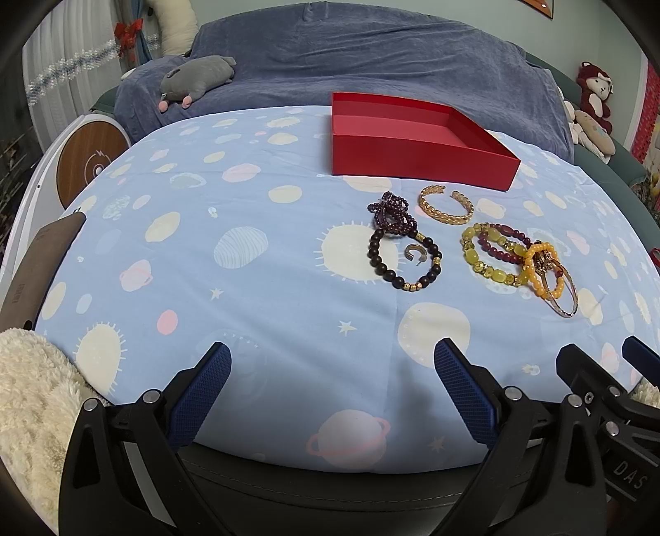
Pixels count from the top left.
**Question:** What's the distance to point (x=442, y=309) from the camera position?
**Answer:** 16.2 cm

**Question:** If I'm looking through this camera, how far away is point (x=291, y=256)?
**Answer:** 19.2 cm

**Question:** how far is it point (x=387, y=393) to point (x=505, y=153)
**Answer:** 33.5 cm

